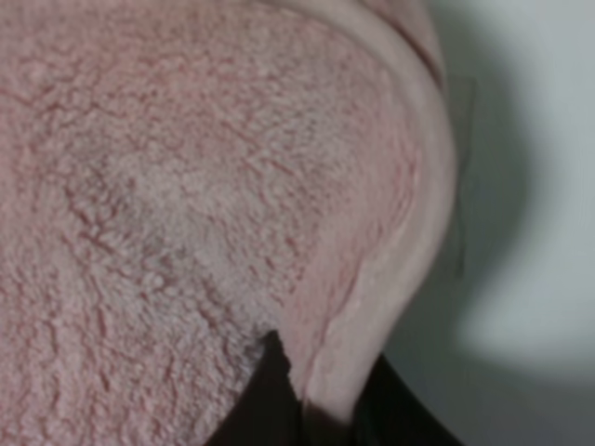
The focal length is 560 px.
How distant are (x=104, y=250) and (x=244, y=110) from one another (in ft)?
0.135

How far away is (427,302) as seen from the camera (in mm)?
118

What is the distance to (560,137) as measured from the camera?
0.108 metres

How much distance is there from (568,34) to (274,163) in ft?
0.194

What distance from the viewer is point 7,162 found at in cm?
11.8

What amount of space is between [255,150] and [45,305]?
0.182ft

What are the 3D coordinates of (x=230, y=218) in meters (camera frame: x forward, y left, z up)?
(0.116, 0.014, 0.001)

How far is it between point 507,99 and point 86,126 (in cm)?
8.3

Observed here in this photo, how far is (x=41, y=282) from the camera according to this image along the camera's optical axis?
120 millimetres

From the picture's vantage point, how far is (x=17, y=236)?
0.119 m

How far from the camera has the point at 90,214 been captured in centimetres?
11.8

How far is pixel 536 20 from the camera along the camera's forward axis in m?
0.104

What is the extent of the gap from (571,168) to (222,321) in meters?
0.075

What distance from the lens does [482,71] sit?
0.353 ft

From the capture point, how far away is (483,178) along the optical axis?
0.112m

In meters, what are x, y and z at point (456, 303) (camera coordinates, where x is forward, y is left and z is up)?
(0.117, -0.032, -0.016)

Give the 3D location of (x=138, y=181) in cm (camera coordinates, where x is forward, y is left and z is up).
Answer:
(11.8, 3.3, 0.9)
